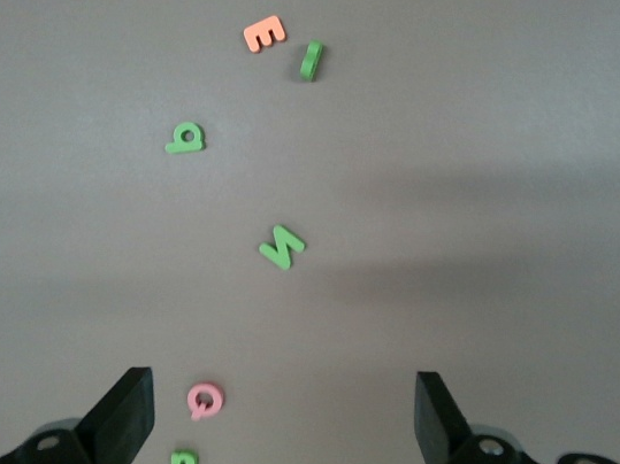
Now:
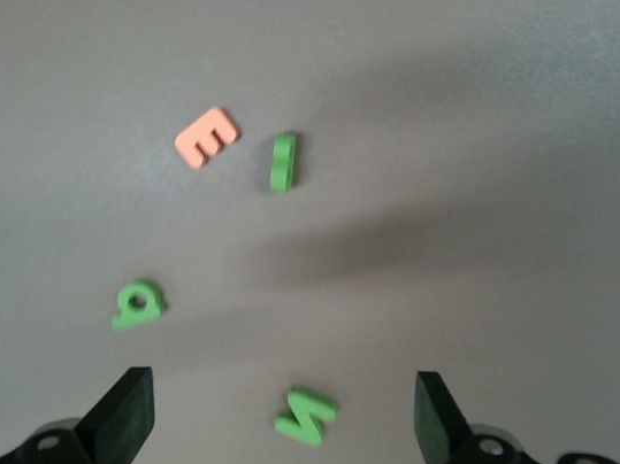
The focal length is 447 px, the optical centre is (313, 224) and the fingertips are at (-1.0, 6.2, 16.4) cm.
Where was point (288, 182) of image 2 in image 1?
[312, 73]
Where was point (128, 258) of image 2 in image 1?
[188, 106]
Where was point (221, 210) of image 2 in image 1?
[262, 86]
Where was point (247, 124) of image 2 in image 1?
[293, 32]
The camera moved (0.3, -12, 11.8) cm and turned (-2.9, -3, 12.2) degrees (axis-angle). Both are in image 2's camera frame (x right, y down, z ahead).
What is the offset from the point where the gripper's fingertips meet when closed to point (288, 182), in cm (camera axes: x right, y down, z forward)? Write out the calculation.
Same point in image 1: (312, 73)
Lens distortion: small
Without the rotation = (312, 73) rotated by (2.9, 3, -12.2) degrees = (301, 49)
Parallax in y = 49 - 182 = -133 px
Pixels from centre = 49 - 224 = -175 px
Depth = (focal length * move down - pixels from centre * move ahead) / parallax = (447 * (-12) - (-175) * 11.8) / (-133) = (-5364 - (-2065)) / (-133) = -3299 / (-133) = 24.8 cm
Right of the camera = (x - centre x) * depth / focal length = (288 - 313) * 24.8 / 447 = -1.4 cm
Down from the camera = (y - centre y) * depth / focal length = (182 - 224) * 24.8 / 447 = -2.3 cm
From the fingertips = (right, down, depth) - fingertips = (-1.4, -2.3, 24.8) - (-1.0, 6.2, 16.4) = (-0.4, -8.5, 8.4) cm
Between the fingers? no
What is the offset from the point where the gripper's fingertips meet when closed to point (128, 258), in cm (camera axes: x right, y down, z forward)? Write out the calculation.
Same point in image 1: (188, 106)
Lens distortion: small
Without the rotation = (188, 106) rotated by (2.9, 3, -12.2) degrees = (187, 110)
Parallax in y = 110 - 258 = -148 px
Pixels from centre = 110 - 224 = -114 px
Depth = (focal length * move down - pixels from centre * move ahead) / parallax = (447 * (-12) - (-114) * 11.8) / (-148) = (-5364 - (-1345.2)) / (-148) = -4018.8 / (-148) = 27.2 cm
Right of the camera = (x - centre x) * depth / focal length = (128 - 313) * 27.2 / 447 = -11.3 cm
Down from the camera = (y - centre y) * depth / focal length = (258 - 224) * 27.2 / 447 = 2.1 cm
From the fingertips = (right, down, depth) - fingertips = (-11.3, 2.1, 27.2) - (-1.0, 6.2, 16.4) = (-10.3, -4.1, 10.8) cm
Between the fingers? no
